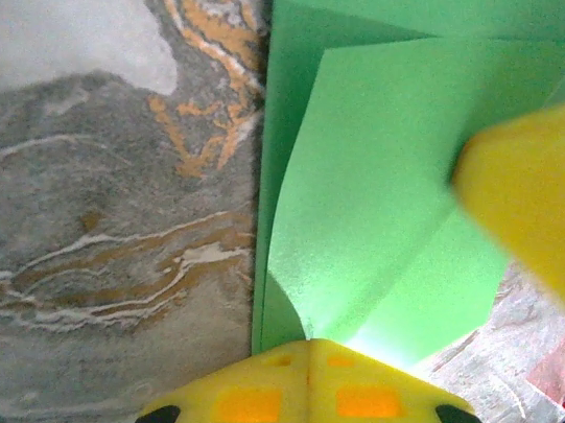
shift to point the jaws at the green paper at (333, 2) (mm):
right 4 and up 73
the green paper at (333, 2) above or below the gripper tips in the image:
above
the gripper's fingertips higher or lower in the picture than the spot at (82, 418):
higher
